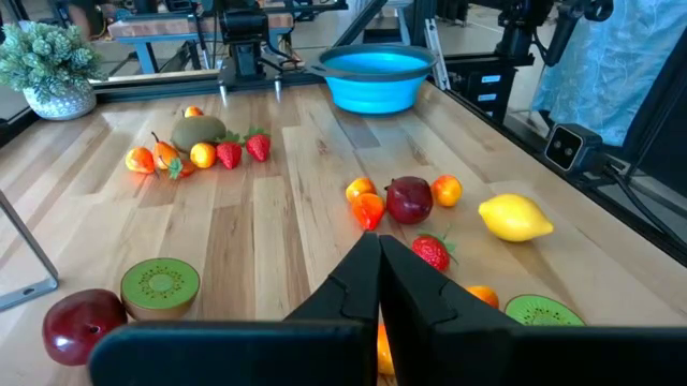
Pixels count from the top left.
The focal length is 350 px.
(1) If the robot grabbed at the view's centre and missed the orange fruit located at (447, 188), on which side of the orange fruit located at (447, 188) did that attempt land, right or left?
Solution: Left.
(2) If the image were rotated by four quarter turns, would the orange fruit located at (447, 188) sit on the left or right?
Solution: Right.
